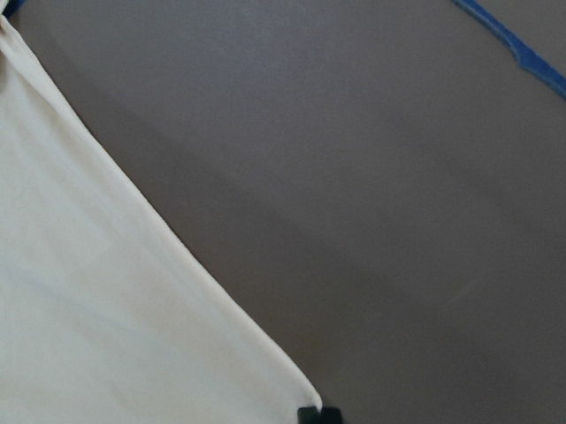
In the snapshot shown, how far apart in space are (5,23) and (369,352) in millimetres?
312

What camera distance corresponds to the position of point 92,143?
0.808 ft

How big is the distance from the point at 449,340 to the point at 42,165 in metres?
0.251

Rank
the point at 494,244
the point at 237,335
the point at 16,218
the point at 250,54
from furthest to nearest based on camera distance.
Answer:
1. the point at 16,218
2. the point at 250,54
3. the point at 237,335
4. the point at 494,244

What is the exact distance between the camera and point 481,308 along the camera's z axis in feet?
0.611

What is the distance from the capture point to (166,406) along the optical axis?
8.48 inches

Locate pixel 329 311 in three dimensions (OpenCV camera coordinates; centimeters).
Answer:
(2.2, 5.0, 20.2)

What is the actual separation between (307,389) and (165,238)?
0.109 metres

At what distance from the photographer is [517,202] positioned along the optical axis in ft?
0.616

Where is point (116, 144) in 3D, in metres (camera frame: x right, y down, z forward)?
(-0.100, -0.040, 0.244)

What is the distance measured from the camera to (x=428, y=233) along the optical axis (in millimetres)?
196

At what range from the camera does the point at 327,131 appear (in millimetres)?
214

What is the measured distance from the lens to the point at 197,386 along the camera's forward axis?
8.36 inches

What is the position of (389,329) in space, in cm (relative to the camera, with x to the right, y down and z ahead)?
(5.0, 5.7, 19.5)

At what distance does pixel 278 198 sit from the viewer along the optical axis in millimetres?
216

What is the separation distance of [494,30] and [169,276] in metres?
0.208

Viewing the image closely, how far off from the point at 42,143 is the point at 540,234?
280mm

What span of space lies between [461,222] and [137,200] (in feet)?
0.568

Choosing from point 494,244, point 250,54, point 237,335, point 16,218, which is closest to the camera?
point 494,244

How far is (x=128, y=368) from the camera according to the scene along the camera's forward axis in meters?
0.223

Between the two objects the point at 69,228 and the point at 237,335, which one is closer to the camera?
the point at 237,335

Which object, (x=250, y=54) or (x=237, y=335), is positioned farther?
(x=250, y=54)
